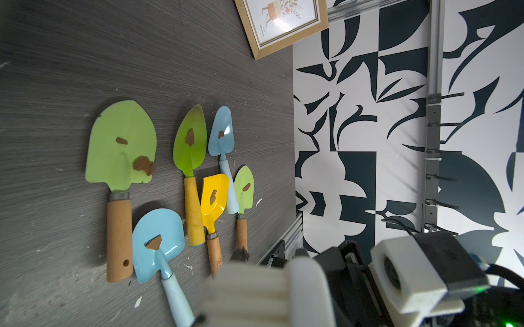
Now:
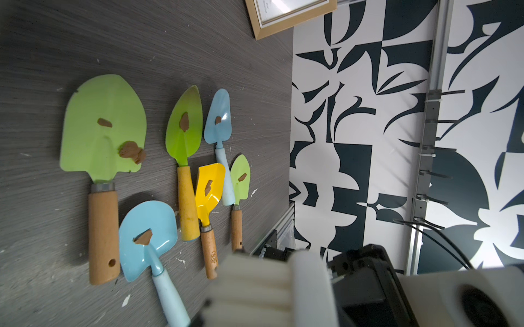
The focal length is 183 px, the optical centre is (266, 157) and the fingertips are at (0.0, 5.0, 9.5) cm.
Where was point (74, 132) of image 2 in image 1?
[97, 149]
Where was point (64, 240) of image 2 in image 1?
[87, 242]
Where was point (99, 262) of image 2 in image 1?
[115, 262]
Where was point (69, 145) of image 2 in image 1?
[93, 160]
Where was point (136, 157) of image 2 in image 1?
[147, 170]
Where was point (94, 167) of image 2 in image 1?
[112, 179]
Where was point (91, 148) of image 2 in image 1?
[110, 162]
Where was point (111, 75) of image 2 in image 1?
[127, 101]
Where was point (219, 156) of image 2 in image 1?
[223, 167]
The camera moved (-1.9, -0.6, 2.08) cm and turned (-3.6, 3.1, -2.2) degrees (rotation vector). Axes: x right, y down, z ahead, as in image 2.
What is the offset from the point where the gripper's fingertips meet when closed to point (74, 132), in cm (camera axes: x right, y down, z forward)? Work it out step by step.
In image 1: (97, 149)
Lens distortion: small
With the camera's turn undone = (97, 149) rotated by (3.6, -3.1, 2.2) degrees = (77, 130)
Shift in x = 77 - 74 = 3 px, too small to triangulate
Depth by eye ≈ 16.3 cm
Right of the camera ≈ -17.2 cm
Down from the camera ≈ -2.1 cm
Offset = (right, down, depth) - fingertips = (-17.2, -2.1, 16.3) - (0.0, 5.0, 9.5) = (-17.2, -7.1, 6.8) cm
Between the fingers? no
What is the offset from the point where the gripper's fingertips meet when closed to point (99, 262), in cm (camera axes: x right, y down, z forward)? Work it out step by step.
In image 1: (115, 262)
Lens distortion: small, but non-square pixels can throw off triangulation
Depth by eye ≈ 16.8 cm
Right of the camera ≈ -15.4 cm
Down from the camera ≈ 9.1 cm
Offset = (right, down, depth) - fingertips = (-15.4, 9.1, 16.8) - (0.0, 5.0, 9.5) = (-15.4, 4.1, 7.3) cm
Between the fingers? no
